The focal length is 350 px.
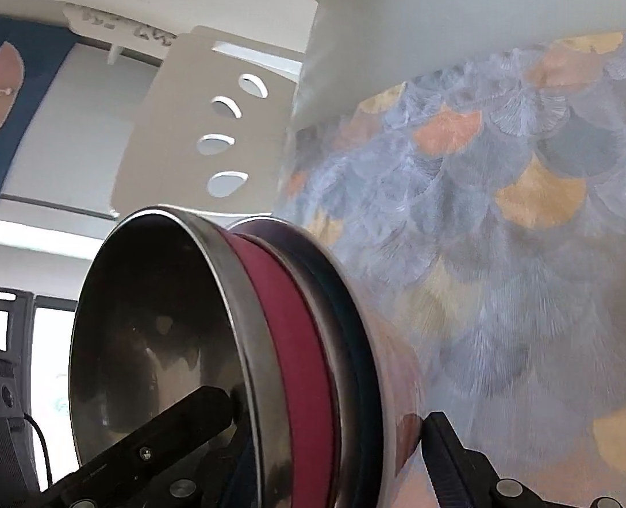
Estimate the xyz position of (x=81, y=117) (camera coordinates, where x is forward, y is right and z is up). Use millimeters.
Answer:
(676, -549, 355)

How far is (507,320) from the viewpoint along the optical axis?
0.18 metres

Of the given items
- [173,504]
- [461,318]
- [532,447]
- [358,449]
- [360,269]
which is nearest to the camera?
[173,504]

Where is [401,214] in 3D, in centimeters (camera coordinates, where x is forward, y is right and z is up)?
(26.0, 6.5, 3.1)

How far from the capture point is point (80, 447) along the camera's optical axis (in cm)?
13.5

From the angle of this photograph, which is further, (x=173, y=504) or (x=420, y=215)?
(x=420, y=215)

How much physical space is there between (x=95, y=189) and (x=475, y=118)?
0.81m

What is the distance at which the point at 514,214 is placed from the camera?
19.3cm

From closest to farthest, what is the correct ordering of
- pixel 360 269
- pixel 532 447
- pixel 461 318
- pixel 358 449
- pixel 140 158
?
pixel 358 449 → pixel 532 447 → pixel 461 318 → pixel 360 269 → pixel 140 158

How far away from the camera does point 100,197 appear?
0.74 meters

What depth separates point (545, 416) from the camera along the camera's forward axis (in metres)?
0.15

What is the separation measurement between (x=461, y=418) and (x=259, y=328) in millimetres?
177

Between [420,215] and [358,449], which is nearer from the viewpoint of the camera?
[358,449]

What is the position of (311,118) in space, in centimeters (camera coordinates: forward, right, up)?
(37.4, -0.3, 15.1)

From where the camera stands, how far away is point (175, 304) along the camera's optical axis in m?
0.15

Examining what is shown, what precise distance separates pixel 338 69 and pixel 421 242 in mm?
231

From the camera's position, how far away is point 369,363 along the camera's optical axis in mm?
90

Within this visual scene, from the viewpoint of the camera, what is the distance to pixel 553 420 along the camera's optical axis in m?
0.14

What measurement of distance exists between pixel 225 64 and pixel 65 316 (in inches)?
51.46

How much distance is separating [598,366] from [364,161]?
0.24 metres

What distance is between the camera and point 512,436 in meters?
0.16

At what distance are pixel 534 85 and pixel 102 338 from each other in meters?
0.30

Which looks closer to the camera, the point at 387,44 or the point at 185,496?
the point at 185,496
